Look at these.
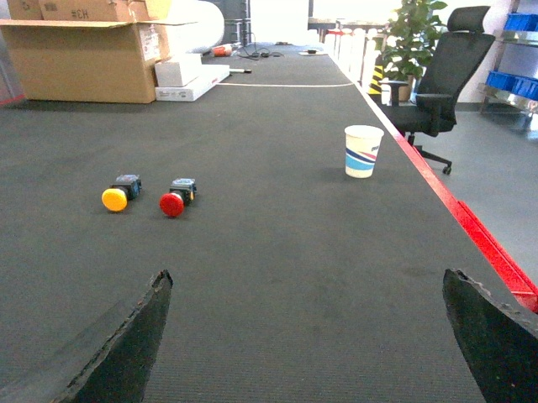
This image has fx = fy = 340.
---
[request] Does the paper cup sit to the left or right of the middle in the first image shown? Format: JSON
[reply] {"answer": "right"}
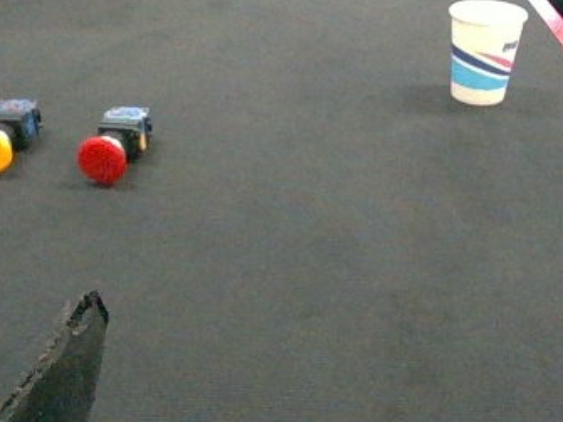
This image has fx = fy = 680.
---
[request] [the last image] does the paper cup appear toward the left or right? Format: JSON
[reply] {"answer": "right"}
